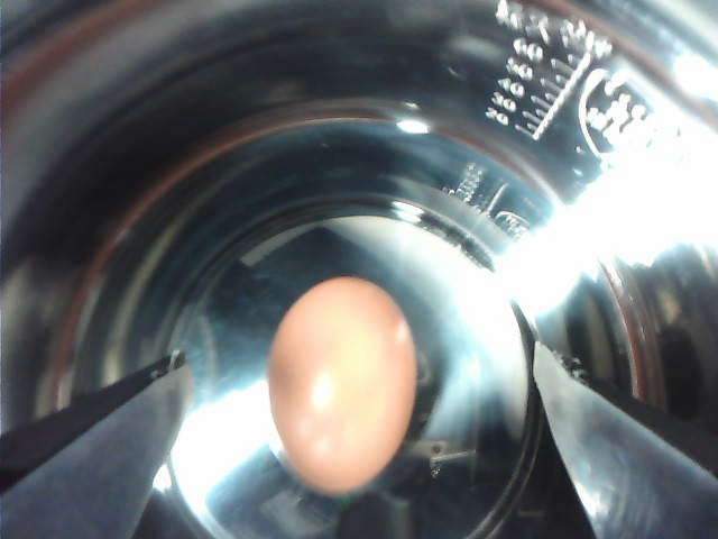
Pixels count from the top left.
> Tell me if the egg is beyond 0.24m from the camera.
nope
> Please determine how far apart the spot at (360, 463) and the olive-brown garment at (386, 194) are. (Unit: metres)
I don't see any olive-brown garment in this image.
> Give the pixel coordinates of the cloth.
I can't see the cloth here.
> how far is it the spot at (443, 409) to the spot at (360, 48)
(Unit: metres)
0.124m
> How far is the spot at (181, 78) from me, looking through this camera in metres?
0.130m
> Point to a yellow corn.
I can't tell, because I don't see any yellow corn.
